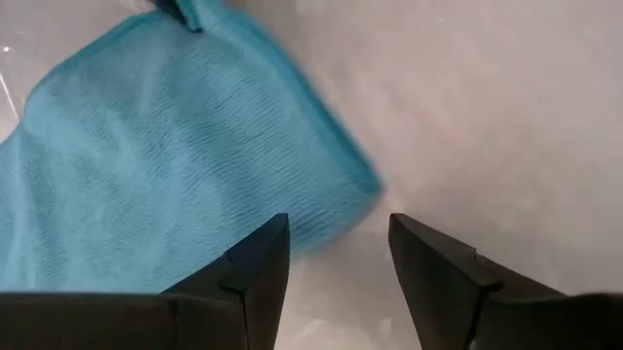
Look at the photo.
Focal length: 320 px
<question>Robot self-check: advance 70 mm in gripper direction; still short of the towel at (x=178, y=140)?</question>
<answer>no</answer>
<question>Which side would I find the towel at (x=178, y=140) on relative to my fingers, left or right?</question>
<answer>left</answer>
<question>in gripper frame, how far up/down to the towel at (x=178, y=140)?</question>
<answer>up 21 mm</answer>
